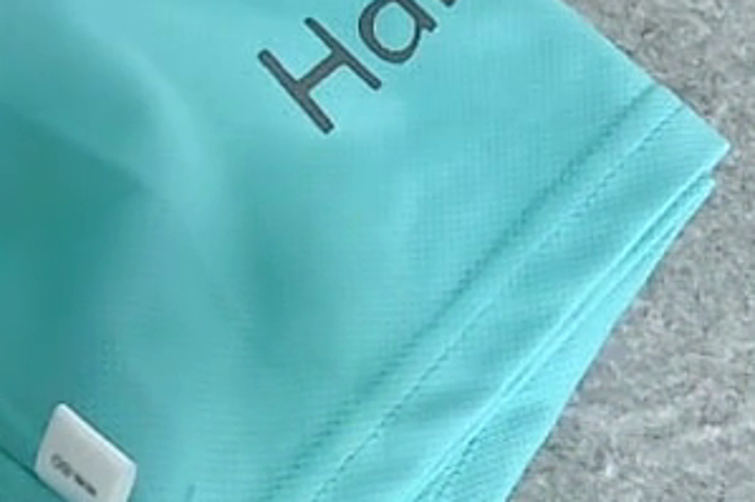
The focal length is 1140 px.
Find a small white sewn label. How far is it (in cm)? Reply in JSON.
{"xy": [84, 465], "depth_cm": 17.8}
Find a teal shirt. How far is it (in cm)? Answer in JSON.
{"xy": [203, 218], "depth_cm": 19.3}
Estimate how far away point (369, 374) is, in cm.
19.5
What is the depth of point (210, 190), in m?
0.194
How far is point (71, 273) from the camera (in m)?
0.185
